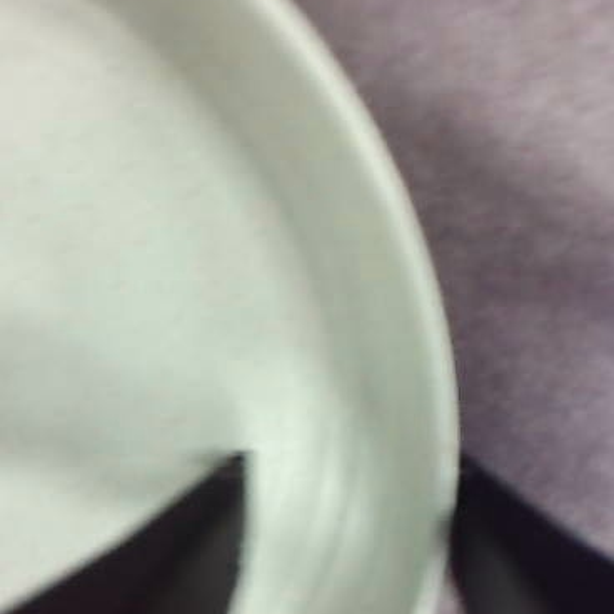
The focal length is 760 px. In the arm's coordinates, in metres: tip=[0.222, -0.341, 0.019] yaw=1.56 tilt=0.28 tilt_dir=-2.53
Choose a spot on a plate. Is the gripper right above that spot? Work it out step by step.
Plate: at (117, 254)
Spot straight below the gripper: (345, 474)
Offset right in the image ≈ -0.039 m
Offset up in the image ≈ 0.039 m
Image right, in the arm's axes = (cos(yaw), sin(yaw)) = (cos(1.56), sin(1.56)) = (0.011, 1.000)
Image up, in the arm's axes = (-sin(yaw), cos(yaw)) = (-1.000, 0.011)
Move = offset right × image right + offset up × image up = -0.039 × (0.011, 1.000) + 0.039 × (-1.000, 0.011) = (-0.039, -0.039) m
Goal = tip + move = (0.222, -0.341) + (-0.039, -0.039) = (0.183, -0.380) m
Distance to move = √((-0.039)² + (-0.039)²) = 0.055 m
Lined up (within 0.02 m)? 0.055 ≥ 0.02, so no
